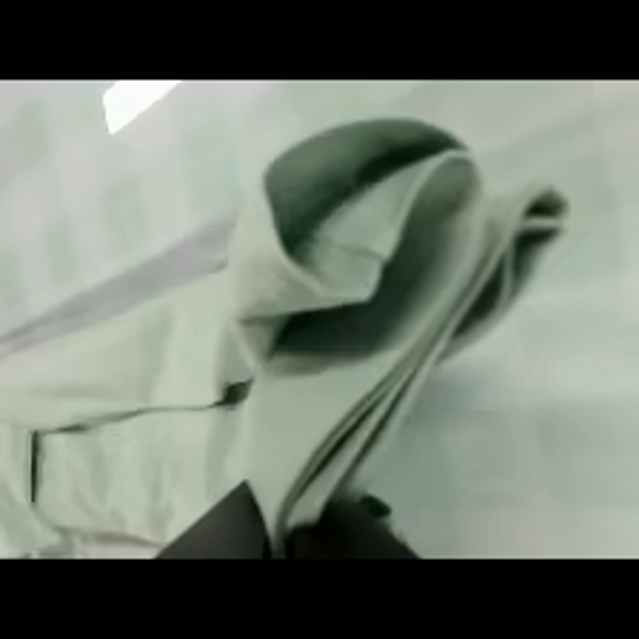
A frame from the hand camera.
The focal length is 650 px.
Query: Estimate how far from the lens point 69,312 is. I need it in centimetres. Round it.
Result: 44
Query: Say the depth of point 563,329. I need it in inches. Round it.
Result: 9
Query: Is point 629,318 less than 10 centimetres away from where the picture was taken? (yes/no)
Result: no
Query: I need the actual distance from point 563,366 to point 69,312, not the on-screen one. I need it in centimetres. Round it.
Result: 32
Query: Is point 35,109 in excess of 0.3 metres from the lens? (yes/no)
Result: yes
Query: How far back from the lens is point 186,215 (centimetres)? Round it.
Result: 35
